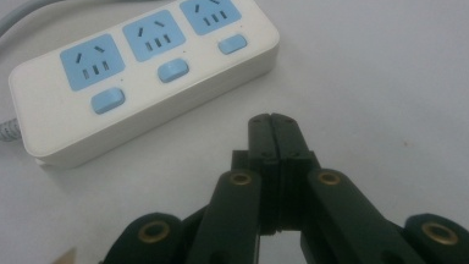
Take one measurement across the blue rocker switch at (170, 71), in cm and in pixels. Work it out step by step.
Actual size ≈ 1.9 cm
Edge pixels: (159, 77), (186, 63)
Size in the image = √((186 - 159)² + (77 - 63)²) = 30 px
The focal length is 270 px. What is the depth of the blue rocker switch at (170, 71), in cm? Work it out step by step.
Depth = focal length × actual size / size in the image = 270 × 1.9 / 30 = 17.1 cm
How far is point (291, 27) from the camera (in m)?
0.218
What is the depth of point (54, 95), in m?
0.158
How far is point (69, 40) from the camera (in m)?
0.211
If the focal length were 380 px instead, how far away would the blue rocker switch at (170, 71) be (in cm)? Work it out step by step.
Depth = focal length × actual size / size in the image = 380 × 1.9 / 30 = 24.1 cm
